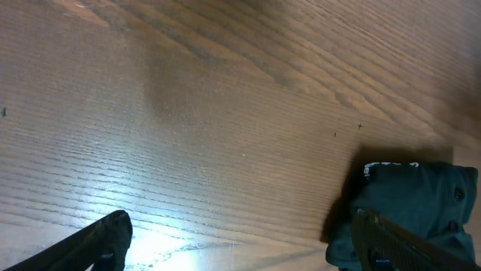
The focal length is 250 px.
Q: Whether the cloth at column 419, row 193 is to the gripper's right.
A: Yes.
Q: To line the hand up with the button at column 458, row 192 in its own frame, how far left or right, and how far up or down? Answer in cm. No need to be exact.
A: Right by 27 cm / down by 12 cm.
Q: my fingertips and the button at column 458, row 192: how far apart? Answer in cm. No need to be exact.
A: Approx. 34 cm.
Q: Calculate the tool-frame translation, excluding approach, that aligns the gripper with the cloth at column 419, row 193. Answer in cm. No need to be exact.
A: Right by 22 cm / down by 12 cm.
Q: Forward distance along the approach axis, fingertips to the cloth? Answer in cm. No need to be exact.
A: Approx. 17 cm.
